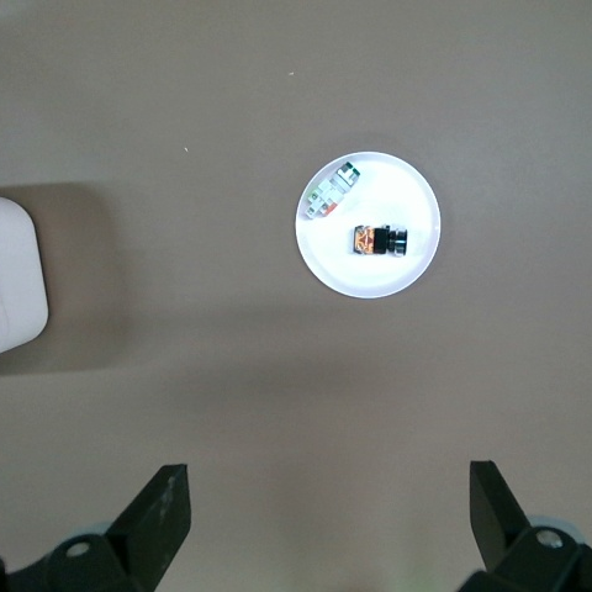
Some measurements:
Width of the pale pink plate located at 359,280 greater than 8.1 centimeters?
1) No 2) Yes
2
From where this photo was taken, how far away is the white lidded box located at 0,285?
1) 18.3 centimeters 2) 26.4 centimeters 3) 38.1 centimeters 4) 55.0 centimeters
4
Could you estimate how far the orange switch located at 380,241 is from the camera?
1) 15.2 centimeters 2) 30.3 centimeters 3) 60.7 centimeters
3
